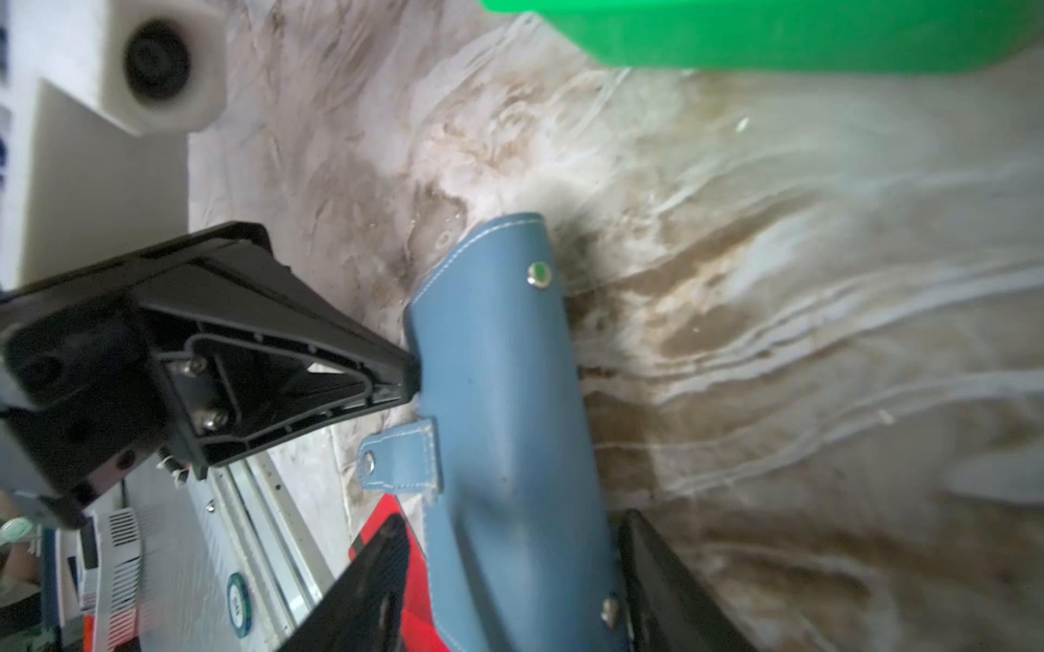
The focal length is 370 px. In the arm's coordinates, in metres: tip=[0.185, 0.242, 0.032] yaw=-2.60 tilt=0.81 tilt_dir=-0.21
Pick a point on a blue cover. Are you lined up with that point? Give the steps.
Blue cover: at (523, 576)
Going straight down, the gripper lands at: (516, 532)
Offset right in the picture ≈ 0.010 m
Offset up in the picture ≈ -0.003 m
Picture right, in the arm's axes = (cos(yaw), sin(yaw)) = (cos(-2.60), sin(-2.60)) = (-0.857, -0.516)
Picture up, in the arm's axes = (-sin(yaw), cos(yaw)) = (0.516, -0.857)
Move = offset right · picture right + offset up · picture up = 0.010 · (-0.857, -0.516) + (-0.003) · (0.516, -0.857) = (-0.010, -0.003) m
New position = tip + move = (0.185, 0.242) + (-0.010, -0.003) = (0.175, 0.239) m
Distance to move = √((-0.010)² + (-0.003)²) = 0.010 m
Lined up (within 0.02 m)? 0.010 < 0.02, so yes
